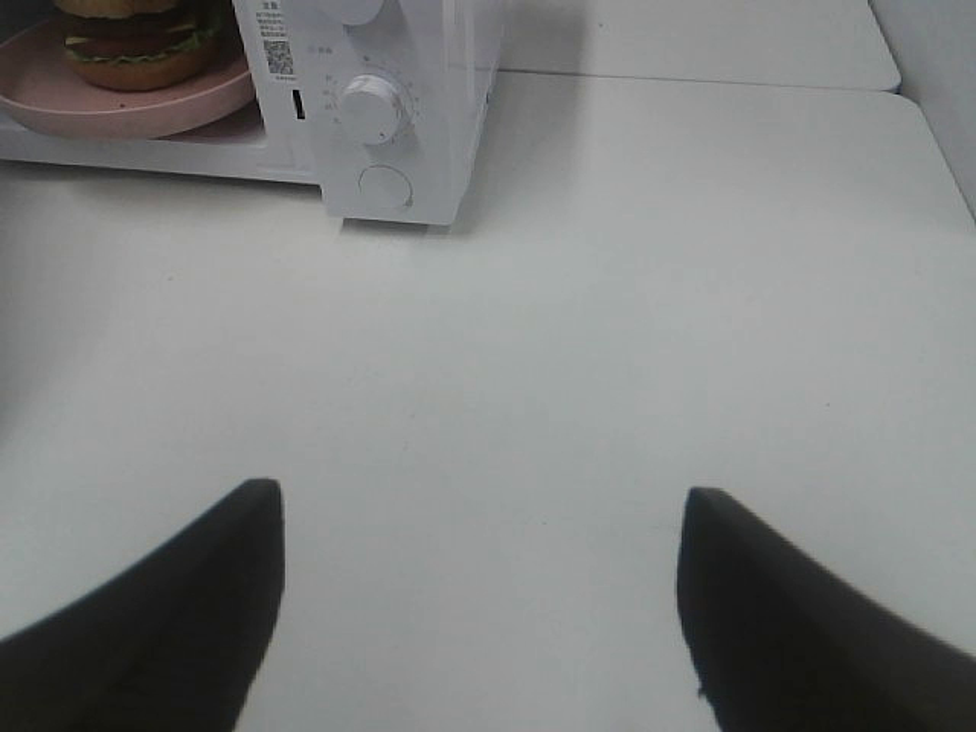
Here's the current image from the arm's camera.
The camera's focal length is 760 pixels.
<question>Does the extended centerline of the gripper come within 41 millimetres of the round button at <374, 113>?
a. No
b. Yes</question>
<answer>a</answer>
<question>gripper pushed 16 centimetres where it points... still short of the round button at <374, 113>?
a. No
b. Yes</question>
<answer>b</answer>
